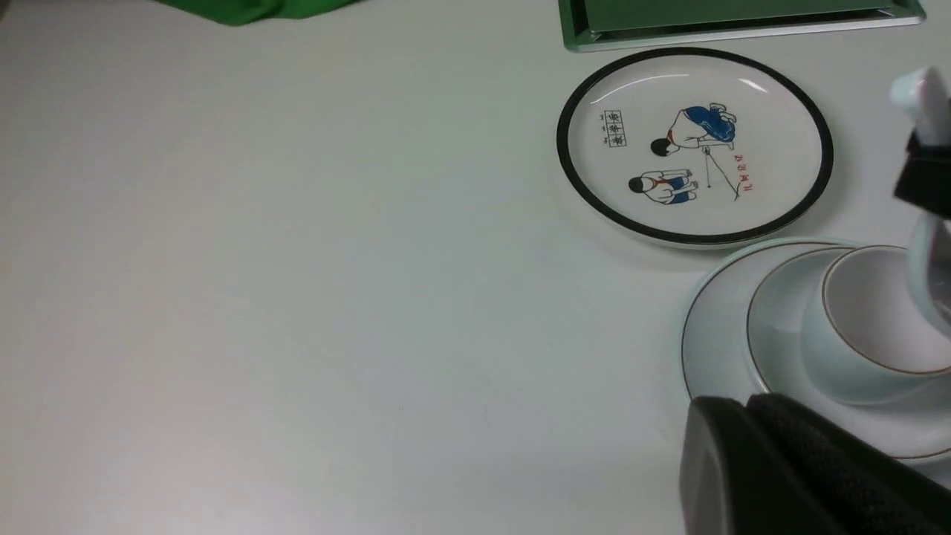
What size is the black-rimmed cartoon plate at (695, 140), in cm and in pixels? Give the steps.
Actual size ≈ 18.9 cm
Opposite edges: (557, 147), (831, 147)
Size in the image = 831 - 557 = 274 px
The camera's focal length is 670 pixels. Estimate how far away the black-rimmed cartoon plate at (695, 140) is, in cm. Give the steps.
Distance = focal length * actual size / size in the image = 670 * 18.9 / 274 = 46.2 cm
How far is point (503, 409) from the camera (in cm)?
40.6
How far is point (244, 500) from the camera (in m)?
0.39
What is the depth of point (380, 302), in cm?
45.5
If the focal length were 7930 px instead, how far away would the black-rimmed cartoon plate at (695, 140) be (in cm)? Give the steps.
Distance = focal length * actual size / size in the image = 7930 * 18.9 / 274 = 547.0 cm
